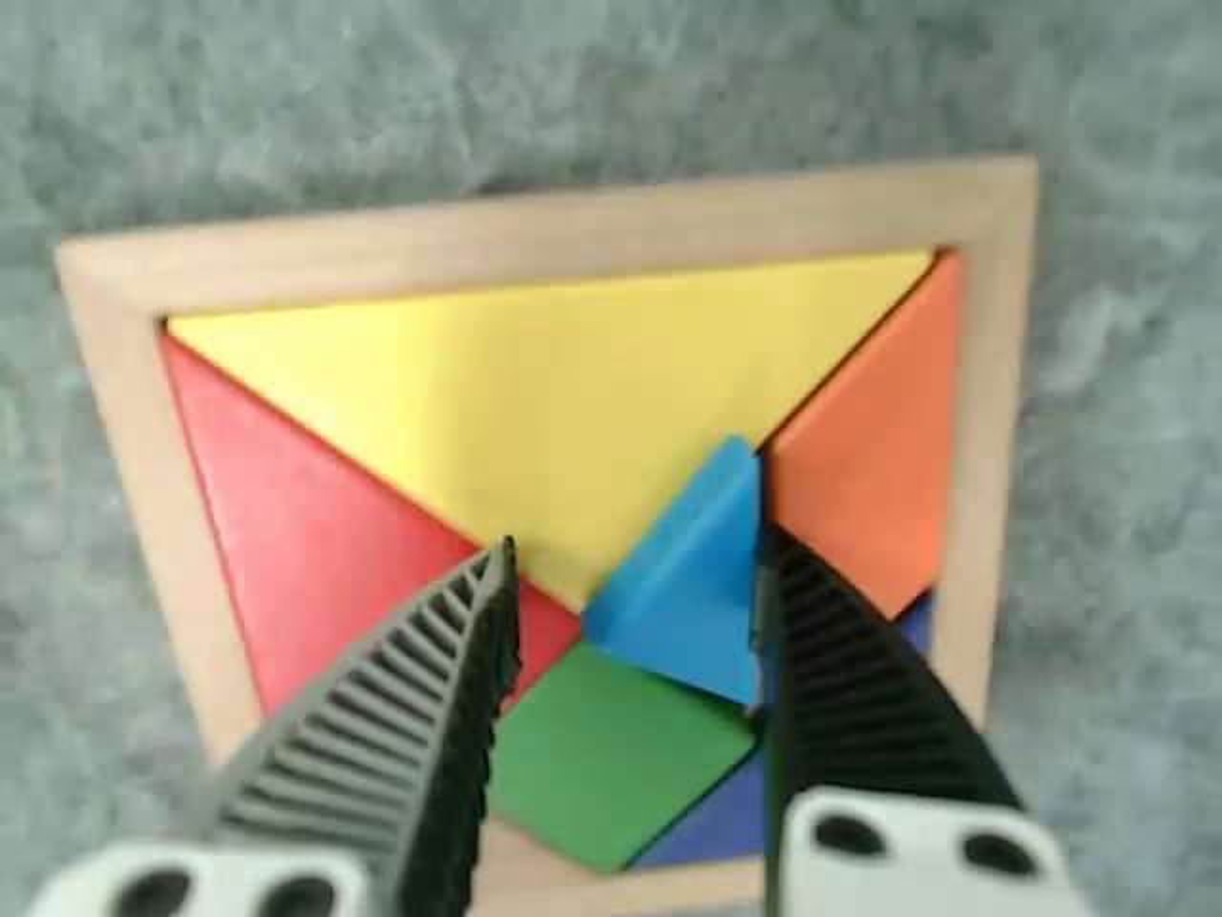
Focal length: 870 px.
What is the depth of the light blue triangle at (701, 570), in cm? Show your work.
True span ≈ 1.9 cm
Opposite edges: (614, 569), (755, 572)
Span in pixels = sqrt((755 - 614)^2 + (572 - 569)^2) = 141 px
Distance from the camera = focal length * true span / span in pixels = 870 * 1.9 / 141 = 11.7 cm
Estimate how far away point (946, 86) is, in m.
0.10
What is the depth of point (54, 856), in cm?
15.1
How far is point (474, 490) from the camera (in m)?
0.12
